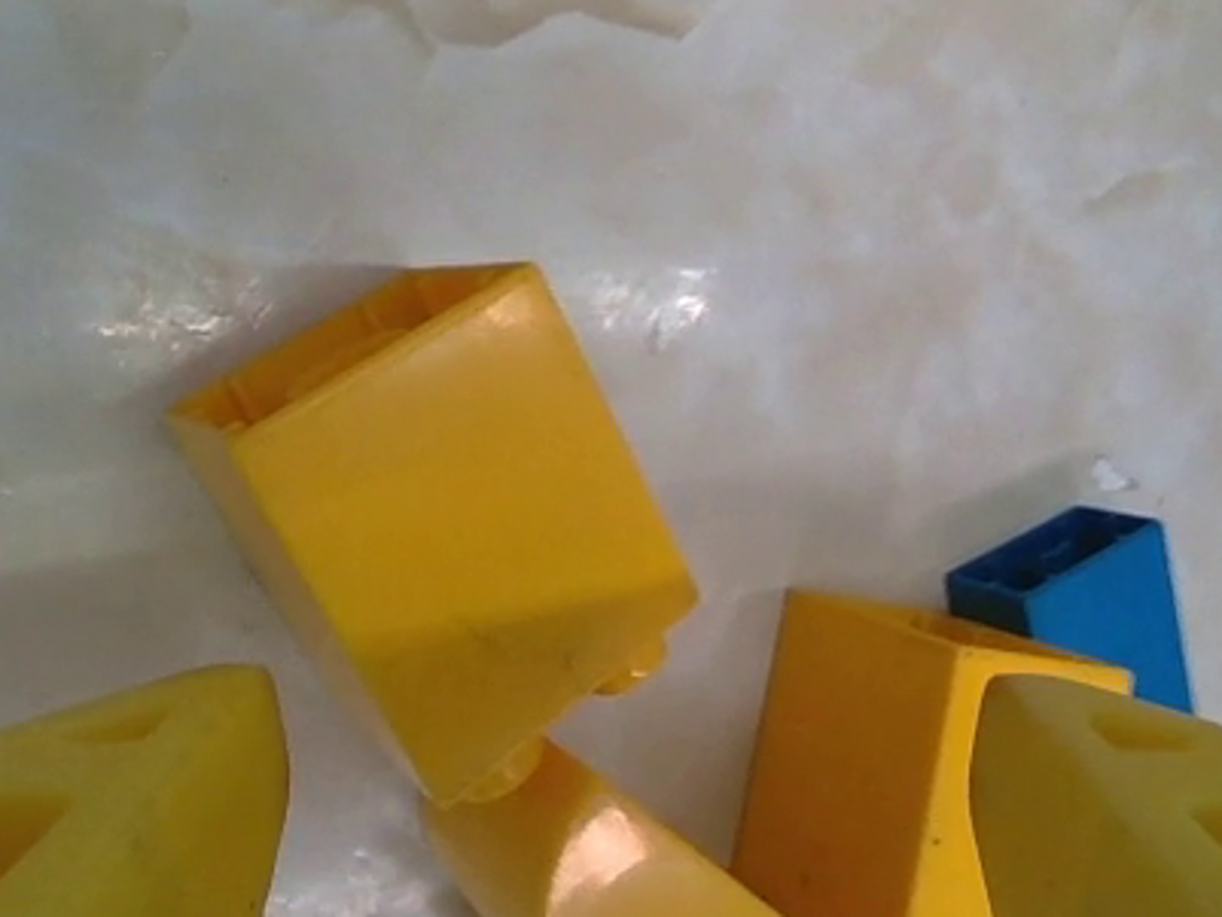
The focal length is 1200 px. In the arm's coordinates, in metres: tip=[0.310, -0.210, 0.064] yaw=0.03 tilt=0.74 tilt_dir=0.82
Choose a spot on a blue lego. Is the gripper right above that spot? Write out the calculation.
Blue lego: pixel (1083, 586)
Spot straight below the gripper: (525, 678)
Error right in the image ≈ 0.096 m
Error up in the image ≈ -0.004 m
Image right, in the arm's axes = (cos(yaw), sin(yaw)) = (cos(0.03), sin(0.03)) = (1.000, 0.030)
Image up, in the arm's axes = (-sin(yaw), cos(yaw)) = (-0.030, 1.000)
Move = error right × image right + error up × image up = 0.096 × (1.000, 0.030) + (-0.004) × (-0.030, 1.000) = (0.096, -0.001) m
Goal = tip + move = (0.310, -0.210) + (0.096, -0.001) = (0.406, -0.211) m
Distance to move = √(0.096² + (-0.001)²) = 0.096 m
Lined up (within 0.02 m)? 0.096 ≥ 0.02, so no
